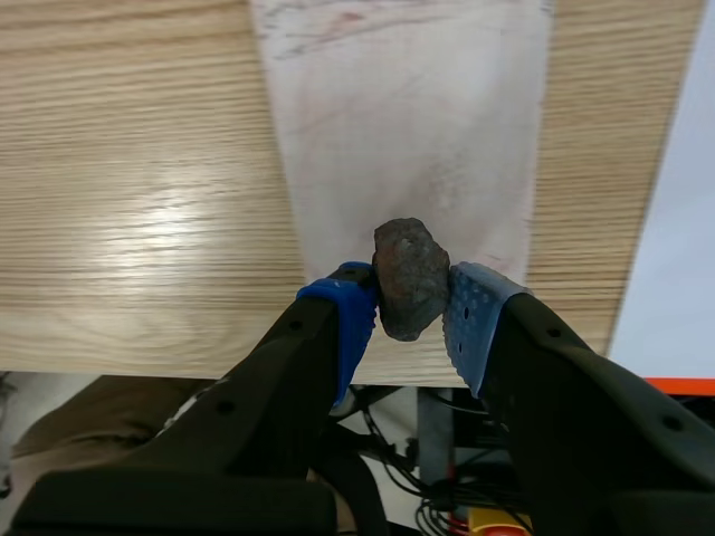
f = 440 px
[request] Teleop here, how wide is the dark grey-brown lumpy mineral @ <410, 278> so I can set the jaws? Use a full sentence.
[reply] A grasp on the dark grey-brown lumpy mineral @ <410, 278> requires a jaw opening of about 0.8 inches.
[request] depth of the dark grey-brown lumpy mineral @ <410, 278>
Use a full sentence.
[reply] The dark grey-brown lumpy mineral @ <410, 278> is at a depth of 5.1 inches.
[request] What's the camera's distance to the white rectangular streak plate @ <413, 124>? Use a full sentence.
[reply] Seen from the camera, the white rectangular streak plate @ <413, 124> lies at a depth of 4.1 inches.
